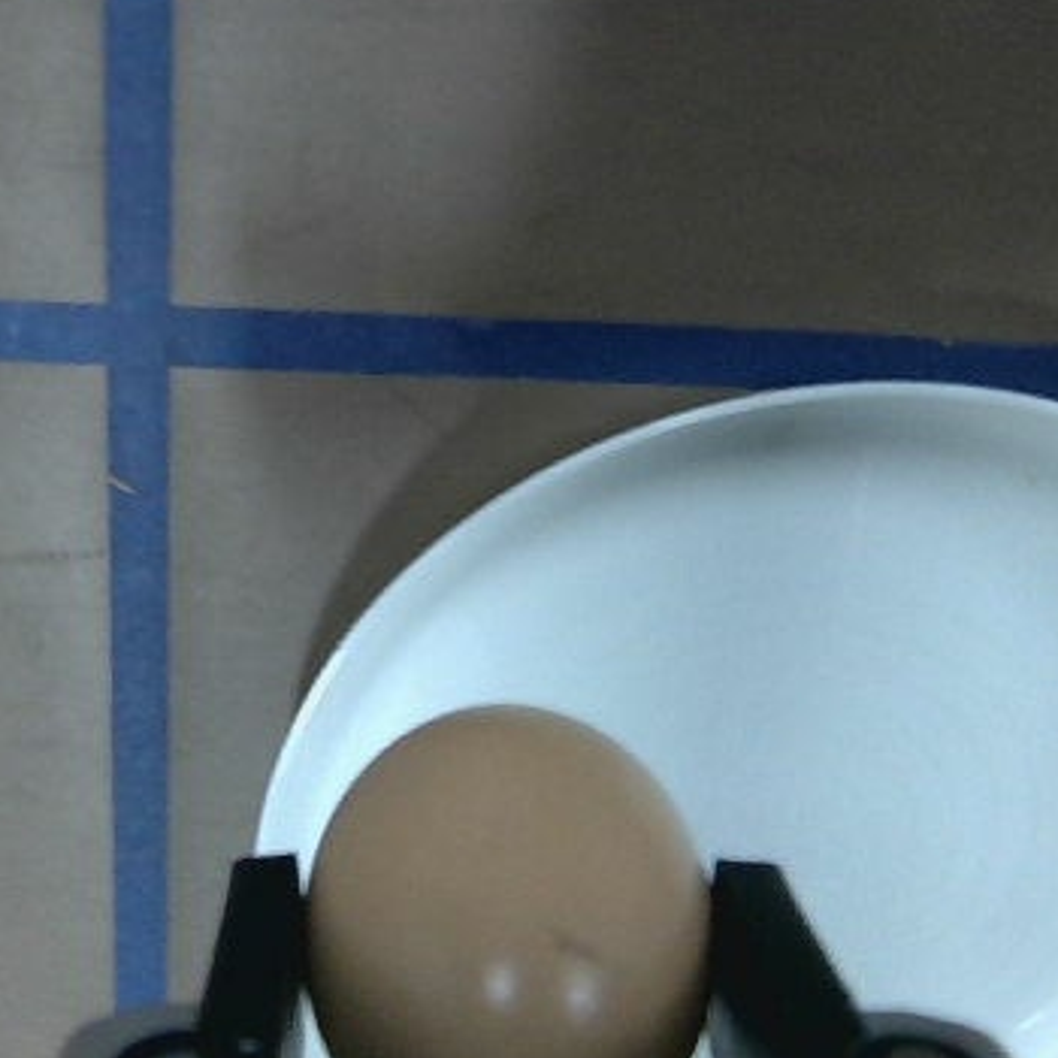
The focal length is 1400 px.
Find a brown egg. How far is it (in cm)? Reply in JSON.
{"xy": [509, 935], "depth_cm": 12.5}
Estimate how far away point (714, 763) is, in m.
0.234
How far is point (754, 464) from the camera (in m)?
0.208
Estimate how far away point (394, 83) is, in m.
0.200
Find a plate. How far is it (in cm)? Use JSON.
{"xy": [965, 702], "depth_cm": 22.9}
